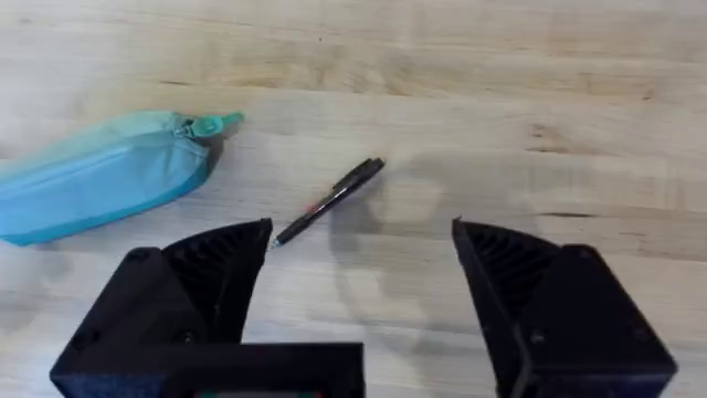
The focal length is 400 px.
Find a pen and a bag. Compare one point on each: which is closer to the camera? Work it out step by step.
Pen: pixel (357, 177), depth ~ 38.7 cm
Bag: pixel (124, 167), depth ~ 33.2 cm
Depths: 33.2 < 38.7
Closer to the camera: bag
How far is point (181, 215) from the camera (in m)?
0.410
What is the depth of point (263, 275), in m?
0.404
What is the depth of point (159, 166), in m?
0.352
